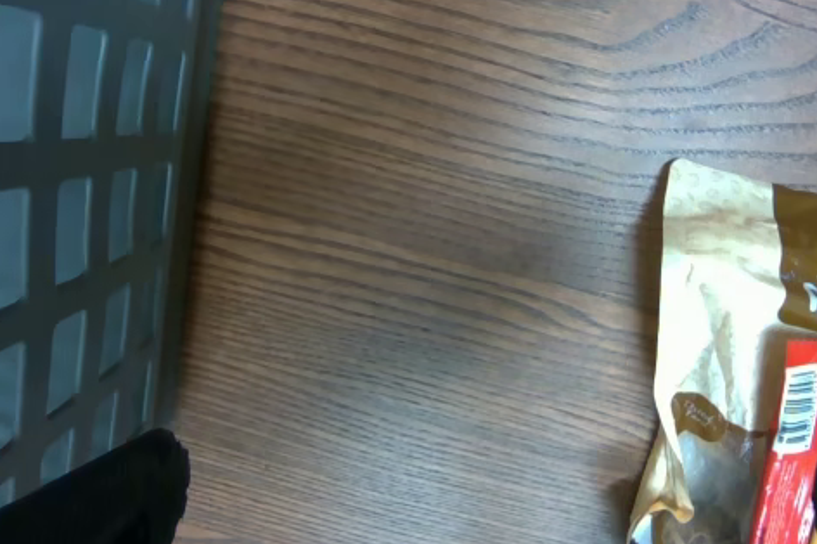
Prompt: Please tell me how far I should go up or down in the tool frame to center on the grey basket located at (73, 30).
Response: up: 2.5 inches

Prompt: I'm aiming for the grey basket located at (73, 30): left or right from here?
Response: left

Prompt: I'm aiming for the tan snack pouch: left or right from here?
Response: right

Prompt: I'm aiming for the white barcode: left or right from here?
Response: right

